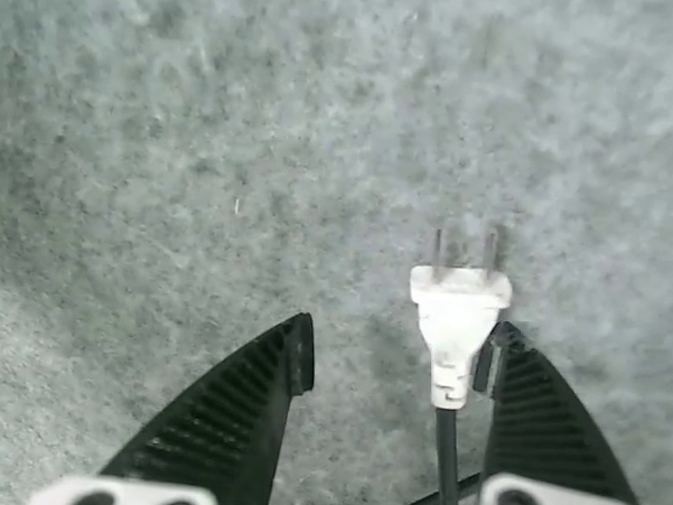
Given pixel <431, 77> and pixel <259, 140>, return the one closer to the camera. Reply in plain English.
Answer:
I'd say pixel <431, 77>.
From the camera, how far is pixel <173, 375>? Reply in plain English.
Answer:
Approximately 18.6 centimetres.
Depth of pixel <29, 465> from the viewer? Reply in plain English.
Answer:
That's 23.9 centimetres.
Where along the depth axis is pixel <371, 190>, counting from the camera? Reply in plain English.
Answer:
Estimated at 13.3 centimetres.
